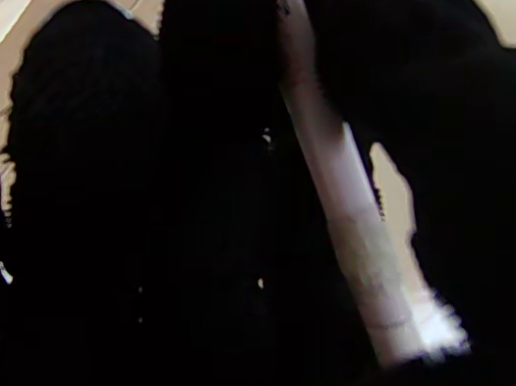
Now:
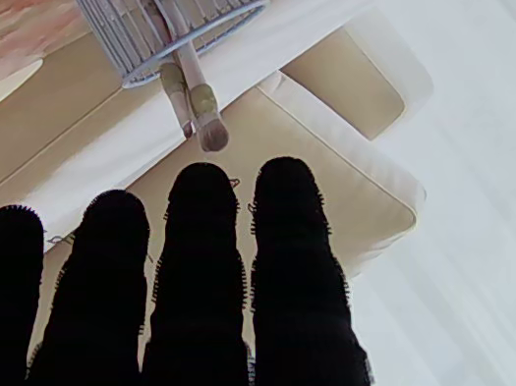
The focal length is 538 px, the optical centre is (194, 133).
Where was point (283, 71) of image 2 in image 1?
out of view
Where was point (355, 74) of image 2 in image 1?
out of view
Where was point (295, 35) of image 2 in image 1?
out of view
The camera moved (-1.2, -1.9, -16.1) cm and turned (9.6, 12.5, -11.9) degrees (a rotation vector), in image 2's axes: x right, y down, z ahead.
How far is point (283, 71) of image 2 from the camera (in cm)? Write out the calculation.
Match in image 1: out of view, so can't triangulate
Estimated depth ≈ 59.7 cm
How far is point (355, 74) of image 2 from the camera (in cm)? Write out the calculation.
Match in image 1: out of view, so can't triangulate
Estimated depth ≈ 60.9 cm
